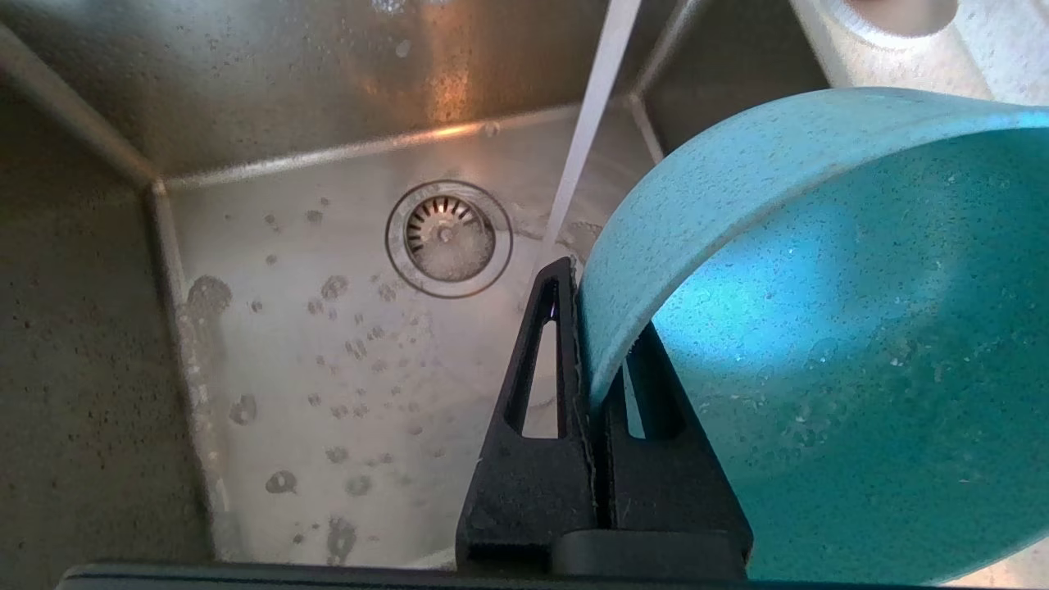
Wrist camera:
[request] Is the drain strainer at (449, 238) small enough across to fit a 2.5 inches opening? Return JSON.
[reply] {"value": false}
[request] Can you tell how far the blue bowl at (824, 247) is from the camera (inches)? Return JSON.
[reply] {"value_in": 5.9}
